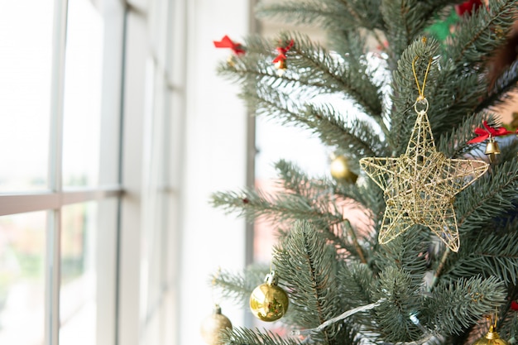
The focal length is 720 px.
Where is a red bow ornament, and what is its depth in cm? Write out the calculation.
Location: (488, 132)
Edges: (467, 141), (511, 131)
Apparent span = √((511 - 467)² + (141 - 131)²) = 45 px
Actual span ≈ 4.3 cm
Depth = focal length × actual span / apparent span = 720 × 4.3 / 45 = 68.8 cm
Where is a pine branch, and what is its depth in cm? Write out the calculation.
Location: (303, 75)
Edges: (220, 65), (376, 87)
Apparent span = √((376 - 220)² + (87 - 65)²) = 158 px
Actual span ≈ 17.6 cm
Depth = focal length × actual span / apparent span = 720 × 17.6 / 158 = 80.2 cm
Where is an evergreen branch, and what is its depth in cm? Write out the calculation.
Location: (275, 207)
Edges: (213, 198), (340, 215)
Apparent span = √((340 - 213)² + (215 - 198)²) = 128 px
Actual span ≈ 14.6 cm
Depth = focal length × actual span / apparent span = 720 × 14.6 / 128 = 82.1 cm
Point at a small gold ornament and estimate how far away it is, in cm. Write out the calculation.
Location: (269, 299)
Edges: (267, 321), (272, 270)
Apparent span = √((272 - 267)² + (321 - 270)²) = 51 px
Actual span ≈ 5.0 cm
Depth = focal length × actual span / apparent span = 720 × 5.0 / 51 = 70.6 cm
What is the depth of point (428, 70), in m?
0.675
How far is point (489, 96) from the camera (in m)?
0.816
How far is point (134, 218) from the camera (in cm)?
109.4
